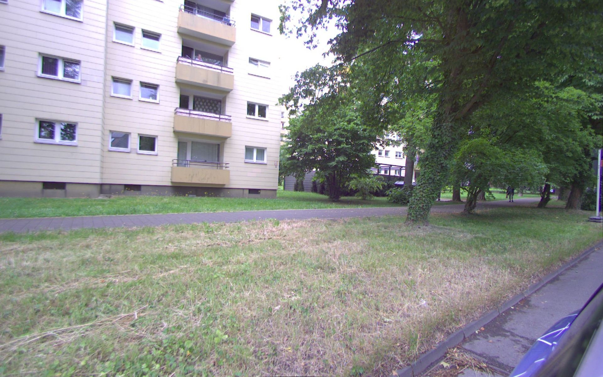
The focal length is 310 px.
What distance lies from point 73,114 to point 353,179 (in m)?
16.9

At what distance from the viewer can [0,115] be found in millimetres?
12716

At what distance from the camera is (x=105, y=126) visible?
15453 millimetres

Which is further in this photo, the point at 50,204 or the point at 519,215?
the point at 519,215

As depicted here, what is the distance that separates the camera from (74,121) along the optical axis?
1366 centimetres

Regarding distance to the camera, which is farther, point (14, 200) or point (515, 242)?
point (14, 200)

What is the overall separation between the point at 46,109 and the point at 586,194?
3031cm

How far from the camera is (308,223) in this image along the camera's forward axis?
8694 millimetres

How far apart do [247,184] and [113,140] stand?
740 cm

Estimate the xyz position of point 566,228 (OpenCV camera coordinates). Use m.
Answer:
(8.50, 1.34, 9.87)

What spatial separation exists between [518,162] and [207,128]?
1425cm

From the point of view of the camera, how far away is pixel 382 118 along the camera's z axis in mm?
11006

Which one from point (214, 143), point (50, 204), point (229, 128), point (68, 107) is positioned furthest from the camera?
point (214, 143)

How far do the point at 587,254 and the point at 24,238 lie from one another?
11.5 m

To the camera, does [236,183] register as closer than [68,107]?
No

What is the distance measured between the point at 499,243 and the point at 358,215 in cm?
472

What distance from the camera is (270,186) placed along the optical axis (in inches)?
781

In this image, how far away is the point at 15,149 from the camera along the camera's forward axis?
12.7m

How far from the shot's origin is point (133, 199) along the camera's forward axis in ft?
45.0

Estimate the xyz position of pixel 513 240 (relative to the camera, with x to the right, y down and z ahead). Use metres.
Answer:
(4.96, 1.23, 7.17)

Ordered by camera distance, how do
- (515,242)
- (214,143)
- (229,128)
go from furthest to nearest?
(214,143) > (229,128) > (515,242)

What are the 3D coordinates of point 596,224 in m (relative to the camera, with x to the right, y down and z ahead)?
(11.25, 1.42, 11.73)

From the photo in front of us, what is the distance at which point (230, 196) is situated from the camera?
18.6 metres
